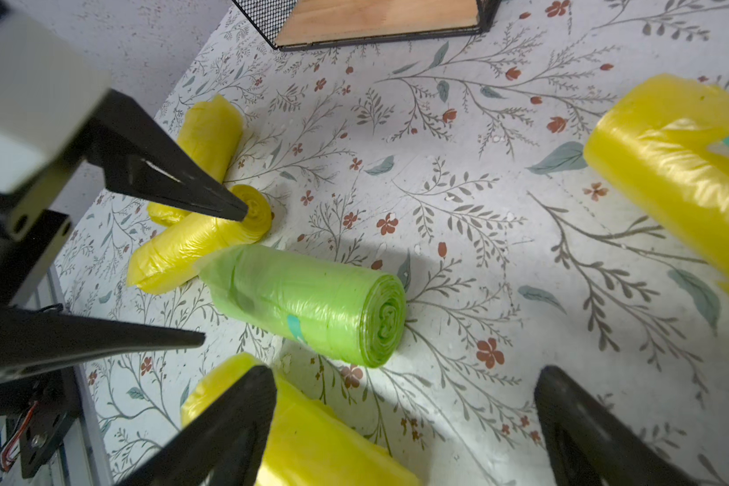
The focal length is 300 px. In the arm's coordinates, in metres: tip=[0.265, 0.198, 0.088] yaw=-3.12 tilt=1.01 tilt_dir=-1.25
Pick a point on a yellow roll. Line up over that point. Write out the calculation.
Yellow roll: at (314, 442)
Going straight down, the gripper lands at: (470, 384)
Error right in the image ≈ -0.068 m
Error up in the image ≈ -0.025 m
Image right, in the arm's axes = (cos(yaw), sin(yaw)) = (cos(-3.12), sin(-3.12)) = (-1.000, -0.022)
Image up, in the arm's axes = (-sin(yaw), cos(yaw)) = (0.022, -1.000)
Move = error right · image right + error up · image up = -0.068 · (-1.000, -0.022) + (-0.025) · (0.022, -1.000) = (0.067, 0.026) m
Goal = tip + move = (0.265, 0.198) + (0.067, 0.026) = (0.332, 0.224) m
Length of the move = √(0.067² + 0.026²) = 0.072 m
Lined up already (within 0.02 m)? 0.072 ≥ 0.02, so no
